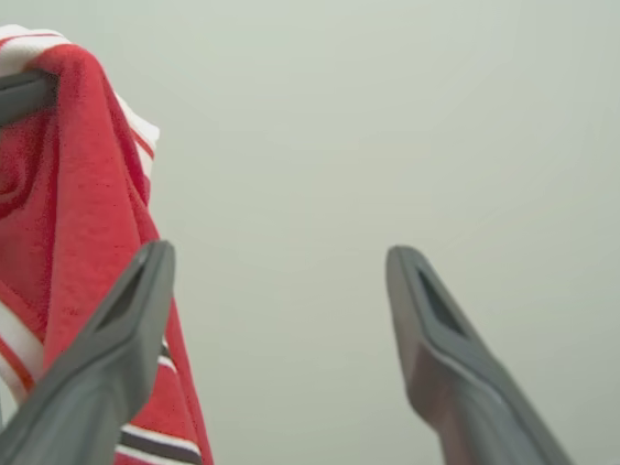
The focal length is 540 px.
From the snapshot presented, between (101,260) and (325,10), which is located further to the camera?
(325,10)

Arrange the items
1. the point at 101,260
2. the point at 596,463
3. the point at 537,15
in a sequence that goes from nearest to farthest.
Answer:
the point at 101,260
the point at 537,15
the point at 596,463

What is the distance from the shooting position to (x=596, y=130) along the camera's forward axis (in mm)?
620

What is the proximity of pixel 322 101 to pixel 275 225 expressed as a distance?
6.77 inches

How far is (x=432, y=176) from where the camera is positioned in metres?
0.669

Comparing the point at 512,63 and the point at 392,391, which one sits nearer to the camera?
the point at 512,63

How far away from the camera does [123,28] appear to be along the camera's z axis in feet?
2.359

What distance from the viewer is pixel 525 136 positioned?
63.7 centimetres

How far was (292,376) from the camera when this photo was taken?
76.1 cm

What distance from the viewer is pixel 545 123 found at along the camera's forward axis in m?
0.631

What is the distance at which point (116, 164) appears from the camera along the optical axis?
148mm

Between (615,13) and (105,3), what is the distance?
2.060ft

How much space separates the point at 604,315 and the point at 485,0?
0.396m

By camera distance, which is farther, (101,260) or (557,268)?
(557,268)

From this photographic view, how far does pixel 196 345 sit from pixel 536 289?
467mm

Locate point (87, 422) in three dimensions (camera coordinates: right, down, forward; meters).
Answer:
(-0.029, 0.025, 0.069)

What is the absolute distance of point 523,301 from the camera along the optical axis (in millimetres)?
674

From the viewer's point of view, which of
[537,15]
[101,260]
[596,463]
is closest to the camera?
[101,260]

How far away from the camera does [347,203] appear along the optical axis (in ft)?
2.290

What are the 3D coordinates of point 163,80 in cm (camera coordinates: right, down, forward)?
(-20.0, -20.5, 72.1)

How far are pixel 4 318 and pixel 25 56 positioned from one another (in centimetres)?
7.8

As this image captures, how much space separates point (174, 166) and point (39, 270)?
60.2 centimetres

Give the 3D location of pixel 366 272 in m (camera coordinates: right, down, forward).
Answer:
(0.071, 0.053, 0.710)
